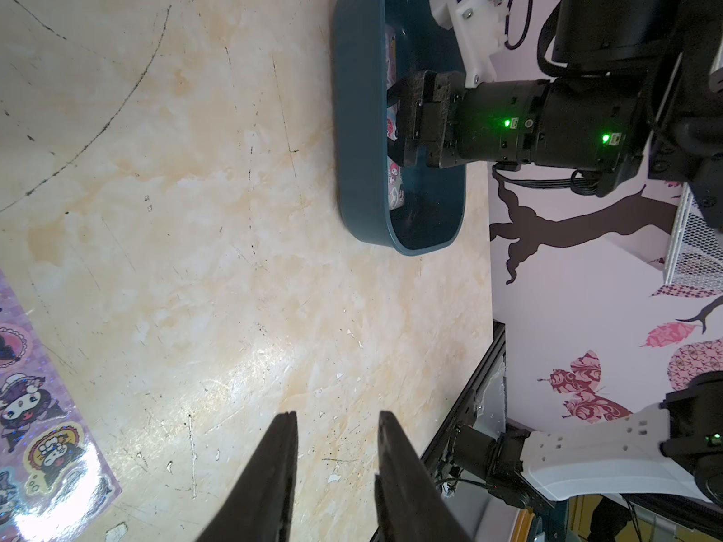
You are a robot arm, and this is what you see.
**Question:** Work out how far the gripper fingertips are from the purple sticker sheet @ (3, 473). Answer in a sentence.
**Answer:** Distance from the claw tips to the purple sticker sheet @ (3, 473) is estimated at 0.17 meters.

